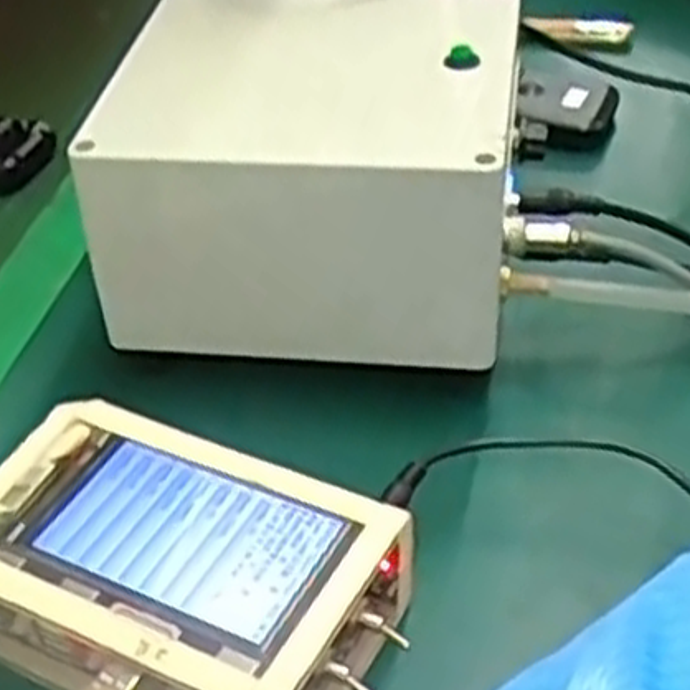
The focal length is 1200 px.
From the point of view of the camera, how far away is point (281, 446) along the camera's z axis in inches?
18.43

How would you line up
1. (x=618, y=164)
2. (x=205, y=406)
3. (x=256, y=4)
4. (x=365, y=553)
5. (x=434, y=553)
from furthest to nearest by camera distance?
1. (x=618, y=164)
2. (x=256, y=4)
3. (x=205, y=406)
4. (x=434, y=553)
5. (x=365, y=553)

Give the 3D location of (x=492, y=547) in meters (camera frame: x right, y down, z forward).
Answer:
(0.053, 0.073, 0.429)

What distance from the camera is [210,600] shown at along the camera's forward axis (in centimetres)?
35.9

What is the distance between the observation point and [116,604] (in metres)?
0.35

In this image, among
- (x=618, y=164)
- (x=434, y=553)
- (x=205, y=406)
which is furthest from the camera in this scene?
(x=618, y=164)

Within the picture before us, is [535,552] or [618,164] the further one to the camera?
[618,164]

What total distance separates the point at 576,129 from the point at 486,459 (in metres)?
0.25

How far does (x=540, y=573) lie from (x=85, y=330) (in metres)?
0.21

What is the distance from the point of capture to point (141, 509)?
1.273 ft

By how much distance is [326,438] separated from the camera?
0.47m

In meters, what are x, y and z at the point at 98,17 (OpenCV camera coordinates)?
(-0.173, -0.229, 0.851)

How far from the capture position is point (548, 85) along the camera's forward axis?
0.65 metres

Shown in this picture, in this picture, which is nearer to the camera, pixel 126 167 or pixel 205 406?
pixel 126 167

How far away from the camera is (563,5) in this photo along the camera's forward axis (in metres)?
0.82

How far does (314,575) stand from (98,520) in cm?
7.4

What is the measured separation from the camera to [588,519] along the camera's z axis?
43.1 cm

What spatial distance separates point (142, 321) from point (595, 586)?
7.91 inches

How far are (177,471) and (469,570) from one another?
11.0cm

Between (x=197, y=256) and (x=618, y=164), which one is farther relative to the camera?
(x=618, y=164)

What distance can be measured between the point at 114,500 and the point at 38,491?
0.091 ft

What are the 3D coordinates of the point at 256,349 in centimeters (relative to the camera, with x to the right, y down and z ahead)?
(-3.5, 0.2, 47.7)

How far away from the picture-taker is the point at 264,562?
369mm
